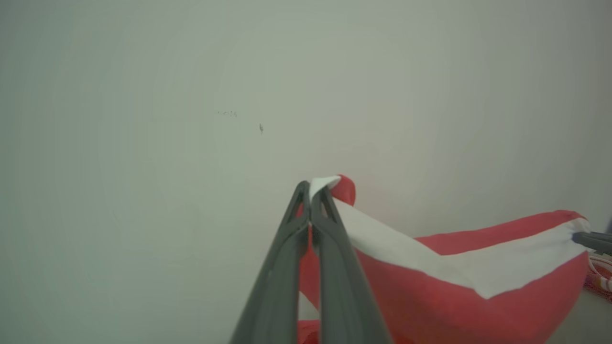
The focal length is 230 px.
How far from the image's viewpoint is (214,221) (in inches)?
12.51

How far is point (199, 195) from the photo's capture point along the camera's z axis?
11.90 inches

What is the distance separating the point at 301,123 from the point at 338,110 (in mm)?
67

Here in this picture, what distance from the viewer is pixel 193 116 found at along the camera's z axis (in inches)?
10.95

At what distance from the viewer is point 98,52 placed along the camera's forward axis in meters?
0.25

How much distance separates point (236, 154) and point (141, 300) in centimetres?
23.8

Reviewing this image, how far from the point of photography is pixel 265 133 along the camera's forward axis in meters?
0.31

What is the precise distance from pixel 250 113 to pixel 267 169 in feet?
0.26

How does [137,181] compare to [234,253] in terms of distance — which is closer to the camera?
[137,181]

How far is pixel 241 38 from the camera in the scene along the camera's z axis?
274 mm

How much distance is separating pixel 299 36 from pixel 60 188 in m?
0.34

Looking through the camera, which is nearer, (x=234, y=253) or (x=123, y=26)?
(x=123, y=26)

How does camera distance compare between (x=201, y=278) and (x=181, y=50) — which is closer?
(x=181, y=50)

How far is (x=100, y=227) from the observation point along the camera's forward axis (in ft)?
0.89

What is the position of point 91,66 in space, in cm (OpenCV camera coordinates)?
(-24.2, -13.2, 24.9)

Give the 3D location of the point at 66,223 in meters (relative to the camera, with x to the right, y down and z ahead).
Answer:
(-0.278, 0.047, 0.256)

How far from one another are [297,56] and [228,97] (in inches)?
4.13

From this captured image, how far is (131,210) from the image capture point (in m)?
0.28

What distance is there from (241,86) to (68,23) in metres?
0.22

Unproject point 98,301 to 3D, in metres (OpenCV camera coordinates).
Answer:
(-0.269, 0.154, 0.286)

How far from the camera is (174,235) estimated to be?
304mm
